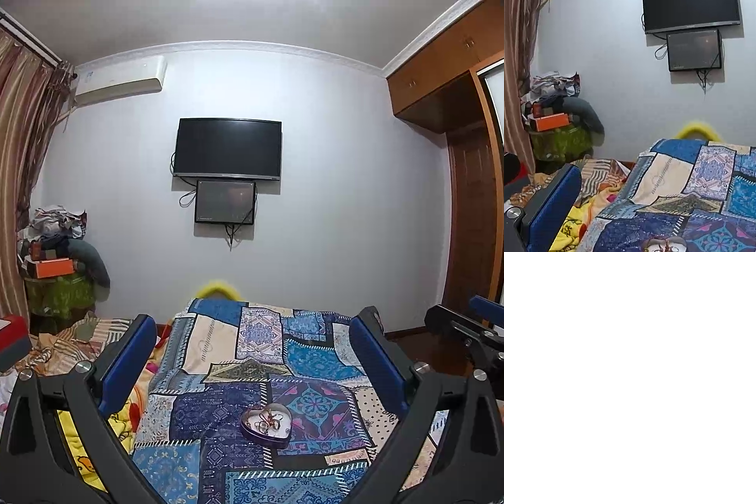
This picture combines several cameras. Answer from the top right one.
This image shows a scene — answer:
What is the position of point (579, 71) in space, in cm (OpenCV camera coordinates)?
(-50.5, -51.8, 201.9)

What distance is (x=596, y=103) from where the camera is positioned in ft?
6.60

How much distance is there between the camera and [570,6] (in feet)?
6.28

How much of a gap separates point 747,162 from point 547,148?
1576mm

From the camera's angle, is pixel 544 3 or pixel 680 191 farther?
pixel 544 3

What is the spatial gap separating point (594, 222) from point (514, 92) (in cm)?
171.9

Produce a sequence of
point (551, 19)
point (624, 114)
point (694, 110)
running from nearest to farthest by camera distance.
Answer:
point (694, 110) → point (624, 114) → point (551, 19)

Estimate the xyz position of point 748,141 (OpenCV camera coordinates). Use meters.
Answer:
(0.895, 0.133, 1.467)

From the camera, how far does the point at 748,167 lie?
2.558 ft

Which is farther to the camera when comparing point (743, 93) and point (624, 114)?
point (624, 114)

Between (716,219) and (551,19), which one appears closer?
(716,219)

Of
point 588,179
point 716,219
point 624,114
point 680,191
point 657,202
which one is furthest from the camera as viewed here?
point 624,114

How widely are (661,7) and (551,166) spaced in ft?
5.33

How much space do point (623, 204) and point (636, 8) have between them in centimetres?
153.7

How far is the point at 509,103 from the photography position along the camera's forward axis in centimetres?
180.5

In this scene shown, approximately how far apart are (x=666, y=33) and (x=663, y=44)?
0.311 feet

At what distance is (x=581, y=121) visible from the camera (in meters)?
1.91

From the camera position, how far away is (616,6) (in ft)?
5.54

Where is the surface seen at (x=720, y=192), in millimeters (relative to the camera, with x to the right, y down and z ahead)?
(321, 249, 716)

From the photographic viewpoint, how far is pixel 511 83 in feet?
6.02

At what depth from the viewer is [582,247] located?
54.3cm

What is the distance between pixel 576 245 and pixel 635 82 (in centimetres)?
140.8

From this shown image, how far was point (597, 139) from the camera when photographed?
2.11 metres
